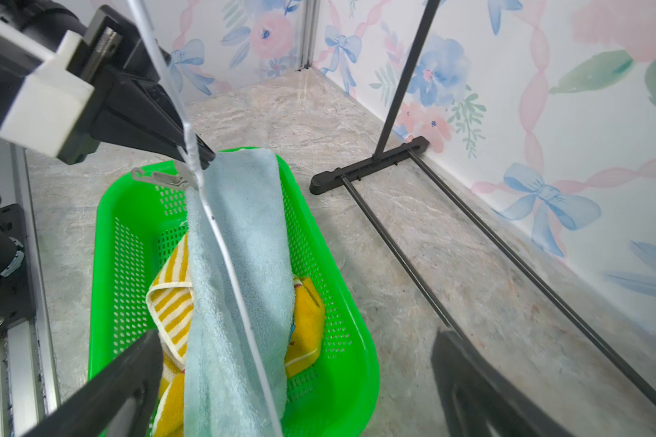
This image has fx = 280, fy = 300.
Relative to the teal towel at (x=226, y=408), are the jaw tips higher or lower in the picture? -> Higher.
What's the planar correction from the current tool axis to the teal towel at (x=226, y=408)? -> 6.5 centimetres left, 16.5 centimetres down.
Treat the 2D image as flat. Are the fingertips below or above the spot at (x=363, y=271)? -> Below.
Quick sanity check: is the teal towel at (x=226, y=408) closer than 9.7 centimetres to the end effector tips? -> No.
